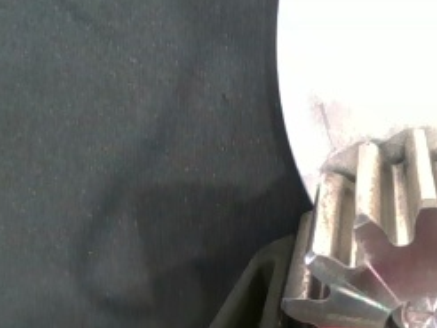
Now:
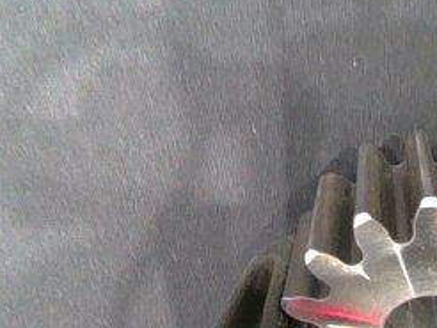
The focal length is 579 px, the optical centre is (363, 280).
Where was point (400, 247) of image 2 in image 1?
moved
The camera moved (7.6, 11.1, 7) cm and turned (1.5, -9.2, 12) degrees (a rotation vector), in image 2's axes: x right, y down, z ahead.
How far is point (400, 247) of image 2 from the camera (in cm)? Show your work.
In image 1: it moved, so can't triangulate
Depth by eye ≈ 9.1 cm
